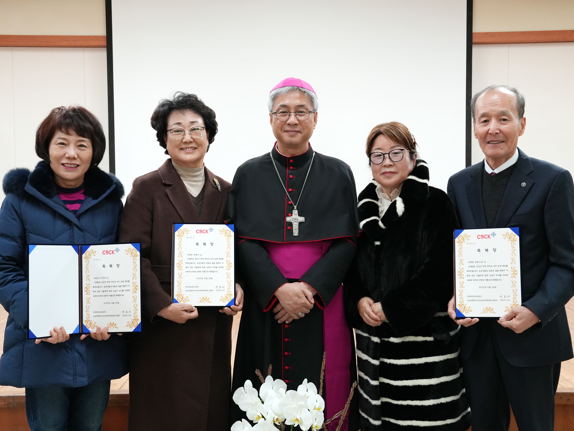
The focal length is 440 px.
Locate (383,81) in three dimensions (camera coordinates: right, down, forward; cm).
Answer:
(112, -156, 505)

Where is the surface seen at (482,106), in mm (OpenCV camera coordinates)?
(761, -423, 1686)

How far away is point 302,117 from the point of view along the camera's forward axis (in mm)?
1864

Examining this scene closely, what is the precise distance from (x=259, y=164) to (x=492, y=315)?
1117mm

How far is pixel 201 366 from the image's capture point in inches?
70.2

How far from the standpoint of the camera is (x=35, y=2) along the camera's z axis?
18.0 feet

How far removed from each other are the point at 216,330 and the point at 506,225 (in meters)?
1.21

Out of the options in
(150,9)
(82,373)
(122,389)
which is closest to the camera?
(82,373)

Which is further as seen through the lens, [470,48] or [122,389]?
[470,48]

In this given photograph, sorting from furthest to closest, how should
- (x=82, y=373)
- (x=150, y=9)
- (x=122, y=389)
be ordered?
(x=150, y=9)
(x=122, y=389)
(x=82, y=373)

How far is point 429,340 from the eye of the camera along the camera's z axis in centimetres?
168

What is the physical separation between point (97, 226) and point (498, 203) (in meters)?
1.55

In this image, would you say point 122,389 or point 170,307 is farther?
point 122,389

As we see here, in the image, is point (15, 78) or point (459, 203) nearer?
point (459, 203)

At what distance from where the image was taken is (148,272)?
1725mm

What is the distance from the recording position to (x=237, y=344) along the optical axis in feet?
6.24

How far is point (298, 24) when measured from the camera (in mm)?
4989

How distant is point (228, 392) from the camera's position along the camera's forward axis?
1.89m

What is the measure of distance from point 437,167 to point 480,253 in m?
3.85

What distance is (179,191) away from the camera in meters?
1.82

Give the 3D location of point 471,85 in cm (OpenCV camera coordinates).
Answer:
(220, -155, 515)

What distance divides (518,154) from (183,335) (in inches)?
59.3

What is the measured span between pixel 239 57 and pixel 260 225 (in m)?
3.72
